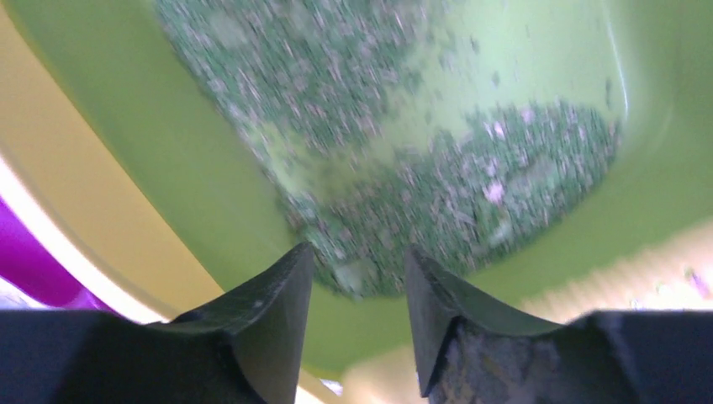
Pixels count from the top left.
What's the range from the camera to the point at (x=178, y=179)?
0.193 m
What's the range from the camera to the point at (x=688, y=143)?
0.199 m
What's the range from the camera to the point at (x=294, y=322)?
0.102 m
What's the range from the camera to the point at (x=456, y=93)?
0.221 m
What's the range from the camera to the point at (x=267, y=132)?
0.244 m
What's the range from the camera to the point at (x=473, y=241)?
0.253 m
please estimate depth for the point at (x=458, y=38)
0.211 m
